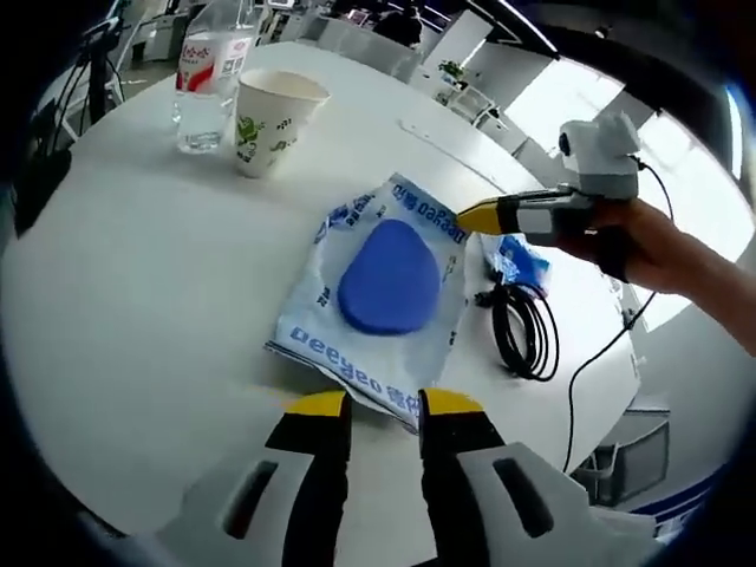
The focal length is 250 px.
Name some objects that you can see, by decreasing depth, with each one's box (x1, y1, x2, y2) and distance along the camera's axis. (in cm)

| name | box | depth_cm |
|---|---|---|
| blue plastic packaging bag | [480, 234, 550, 295] | 31.4 |
| black coiled cable | [475, 274, 560, 382] | 23.3 |
| blue oval object | [338, 220, 441, 335] | 18.1 |
| white paper cup | [235, 70, 330, 177] | 12.7 |

